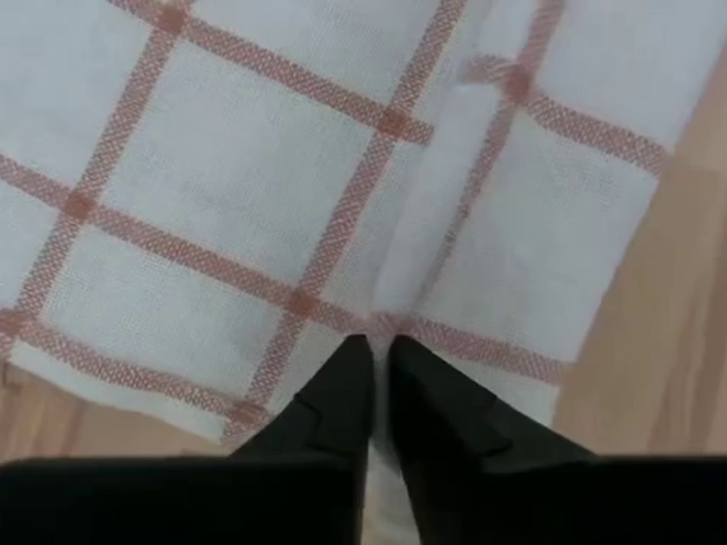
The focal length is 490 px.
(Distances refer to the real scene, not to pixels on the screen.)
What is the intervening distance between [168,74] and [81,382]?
0.082 metres

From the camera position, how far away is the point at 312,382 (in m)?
0.080

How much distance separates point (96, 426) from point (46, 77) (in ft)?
0.300

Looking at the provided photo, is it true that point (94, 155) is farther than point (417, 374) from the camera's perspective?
Yes

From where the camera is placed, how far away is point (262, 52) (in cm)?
12.5

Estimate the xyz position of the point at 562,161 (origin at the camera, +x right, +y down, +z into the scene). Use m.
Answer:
(0.053, -0.030, 0.134)

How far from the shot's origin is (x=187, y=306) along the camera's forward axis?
4.90 inches

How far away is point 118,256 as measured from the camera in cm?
12.2

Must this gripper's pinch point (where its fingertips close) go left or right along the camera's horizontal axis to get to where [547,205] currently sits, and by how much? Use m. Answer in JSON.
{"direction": "right", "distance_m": 0.045}

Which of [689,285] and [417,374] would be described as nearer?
[417,374]

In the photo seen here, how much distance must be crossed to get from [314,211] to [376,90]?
36 mm

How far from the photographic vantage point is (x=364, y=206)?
0.130 metres

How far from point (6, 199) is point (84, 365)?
47 millimetres

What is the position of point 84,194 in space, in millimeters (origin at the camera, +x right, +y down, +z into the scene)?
(-71, -20, 121)

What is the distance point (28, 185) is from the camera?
119 mm

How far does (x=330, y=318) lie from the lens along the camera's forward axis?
129mm

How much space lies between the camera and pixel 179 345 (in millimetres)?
124

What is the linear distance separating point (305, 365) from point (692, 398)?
115 millimetres

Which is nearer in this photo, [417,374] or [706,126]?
[417,374]

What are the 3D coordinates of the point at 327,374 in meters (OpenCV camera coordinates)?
(-0.006, 0.017, 0.083)

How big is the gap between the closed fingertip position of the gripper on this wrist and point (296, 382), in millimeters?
30

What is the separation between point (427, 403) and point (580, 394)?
3.31 inches

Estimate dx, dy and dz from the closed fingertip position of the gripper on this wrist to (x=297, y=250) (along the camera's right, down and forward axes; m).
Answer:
(-0.022, -0.026, 0.018)

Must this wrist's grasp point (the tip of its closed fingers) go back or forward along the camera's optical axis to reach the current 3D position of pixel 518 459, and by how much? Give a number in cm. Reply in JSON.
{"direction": "back", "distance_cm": 5.3}

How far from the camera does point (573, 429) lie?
0.141 metres
